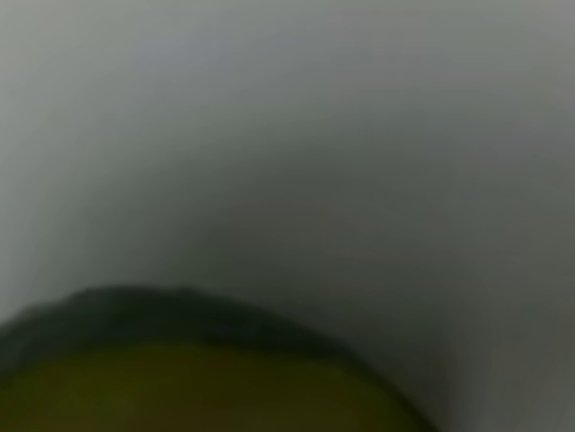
[request] what is distance of the spot at x=179, y=228 to the camera
[reply] approx. 11.8 cm
[request] Is the spot at x=417, y=290 at less than 6 cm from the camera? Return a boolean.
[reply] false
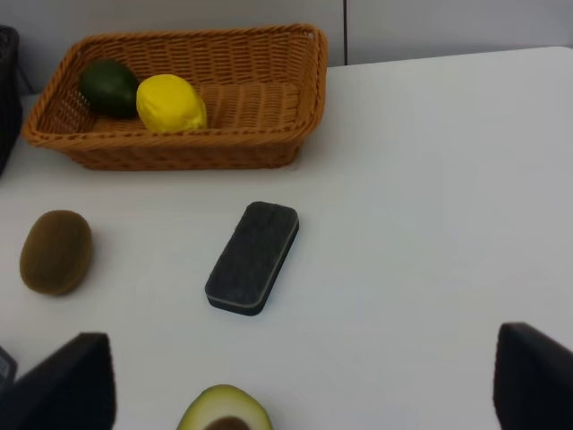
[request] what is distance of the spot at x=253, y=316 to the camera
[reply] approx. 44.4 cm
[request] Is the avocado at x=223, y=409 at less than 60 cm from the camera? Return a boolean.
[reply] true
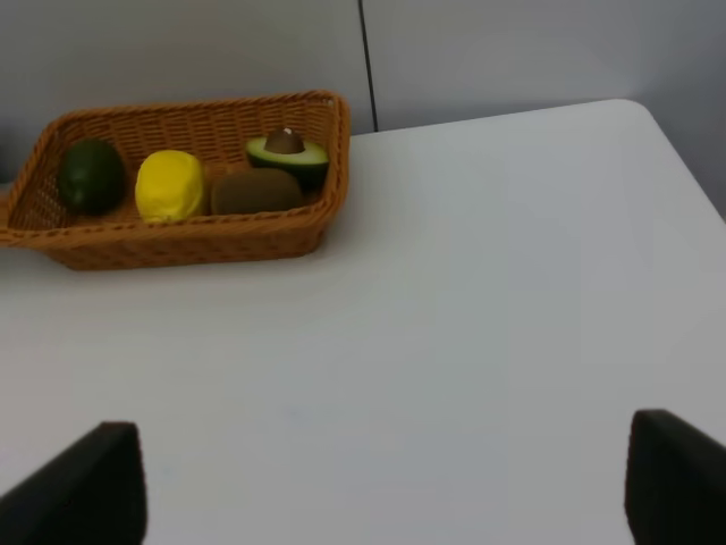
[request] what is distance of the orange basket at x=183, y=239 to the camera
[reply] approx. 56.6 cm
[request] Is the spot at x=541, y=333 at less than 27 cm from the camera? Return a boolean.
[reply] false
